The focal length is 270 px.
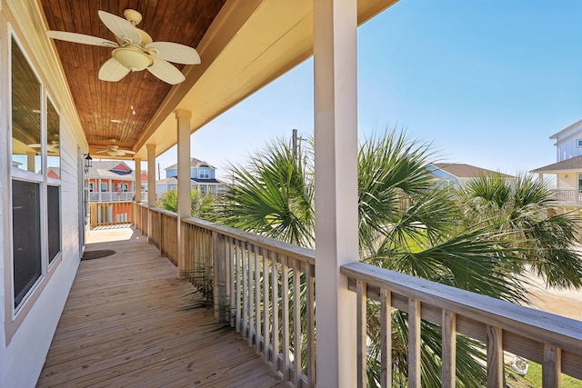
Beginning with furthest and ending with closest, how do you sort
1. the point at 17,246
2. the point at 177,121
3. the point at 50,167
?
the point at 177,121 > the point at 50,167 > the point at 17,246

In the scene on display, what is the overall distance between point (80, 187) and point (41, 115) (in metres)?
3.62

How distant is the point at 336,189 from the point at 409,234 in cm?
112

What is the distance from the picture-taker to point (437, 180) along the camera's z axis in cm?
226

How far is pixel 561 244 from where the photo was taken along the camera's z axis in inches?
132

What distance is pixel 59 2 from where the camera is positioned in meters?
2.16

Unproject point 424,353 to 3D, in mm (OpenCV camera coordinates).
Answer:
(746, 897, 1517)

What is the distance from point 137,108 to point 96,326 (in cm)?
360

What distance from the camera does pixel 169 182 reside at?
1928 cm

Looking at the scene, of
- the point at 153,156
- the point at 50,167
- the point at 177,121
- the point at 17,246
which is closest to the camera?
the point at 17,246

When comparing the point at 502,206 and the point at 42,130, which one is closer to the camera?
the point at 42,130

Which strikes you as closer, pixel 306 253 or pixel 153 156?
pixel 306 253

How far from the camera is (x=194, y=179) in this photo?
2052 cm

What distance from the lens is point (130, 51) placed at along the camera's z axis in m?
2.09

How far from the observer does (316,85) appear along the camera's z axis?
1.39 m

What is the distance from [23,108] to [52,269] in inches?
56.1

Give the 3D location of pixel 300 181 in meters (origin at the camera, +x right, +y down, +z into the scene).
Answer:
(0.08, -0.11, 2.40)

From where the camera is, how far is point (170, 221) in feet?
15.5

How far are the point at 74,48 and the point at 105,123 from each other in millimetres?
3311

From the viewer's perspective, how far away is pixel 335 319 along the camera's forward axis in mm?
1307

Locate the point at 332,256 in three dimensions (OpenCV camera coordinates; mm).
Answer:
(203, 308, 1329)

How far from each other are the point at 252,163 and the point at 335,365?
1697mm

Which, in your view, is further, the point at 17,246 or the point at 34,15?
the point at 34,15
